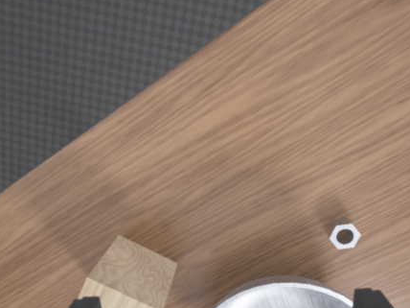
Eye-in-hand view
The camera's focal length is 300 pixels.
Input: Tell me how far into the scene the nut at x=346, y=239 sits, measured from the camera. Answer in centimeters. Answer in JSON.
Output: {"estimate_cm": 21.8}
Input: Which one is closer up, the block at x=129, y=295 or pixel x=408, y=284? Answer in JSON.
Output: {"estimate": "block at x=129, y=295"}
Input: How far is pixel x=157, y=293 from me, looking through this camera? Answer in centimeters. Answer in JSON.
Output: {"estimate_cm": 20.4}
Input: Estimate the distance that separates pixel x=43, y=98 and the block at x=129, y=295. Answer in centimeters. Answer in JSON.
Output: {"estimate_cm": 88.2}
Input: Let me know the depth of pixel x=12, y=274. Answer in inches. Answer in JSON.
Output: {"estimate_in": 10.3}
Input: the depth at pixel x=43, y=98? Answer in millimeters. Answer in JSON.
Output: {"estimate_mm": 923}
